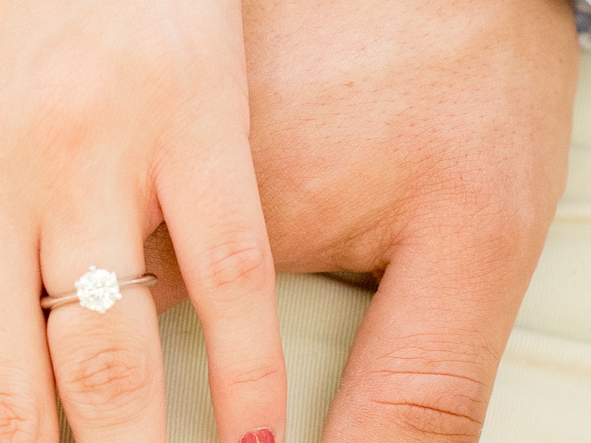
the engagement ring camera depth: 11.7 inches
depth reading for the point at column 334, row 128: 12.3 inches
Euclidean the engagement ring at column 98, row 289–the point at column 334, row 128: 2.0 inches
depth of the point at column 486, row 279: 12.0 inches
